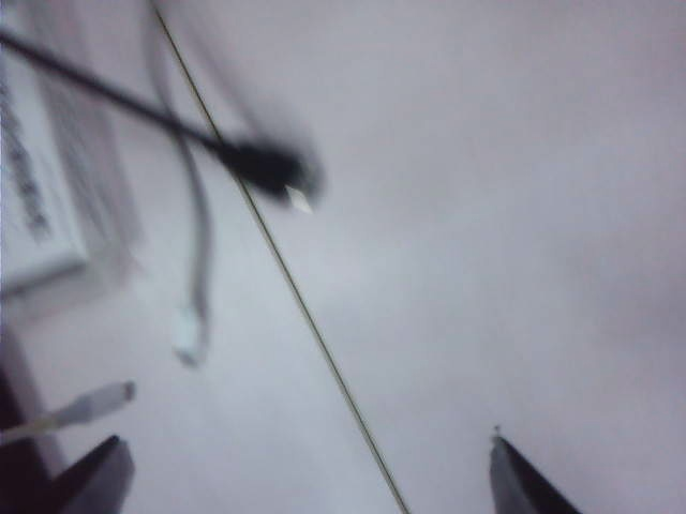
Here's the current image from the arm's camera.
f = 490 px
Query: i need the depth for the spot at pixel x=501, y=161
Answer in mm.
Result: 175 millimeters.
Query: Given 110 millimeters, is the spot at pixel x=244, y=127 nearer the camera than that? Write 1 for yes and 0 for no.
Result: 0
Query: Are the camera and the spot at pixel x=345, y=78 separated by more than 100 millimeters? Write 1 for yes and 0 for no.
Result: 1
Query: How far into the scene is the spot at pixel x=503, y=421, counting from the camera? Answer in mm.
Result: 186 millimeters.
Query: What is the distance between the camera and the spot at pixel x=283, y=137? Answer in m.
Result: 0.207 meters.
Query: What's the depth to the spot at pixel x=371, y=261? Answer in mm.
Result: 198 millimeters.
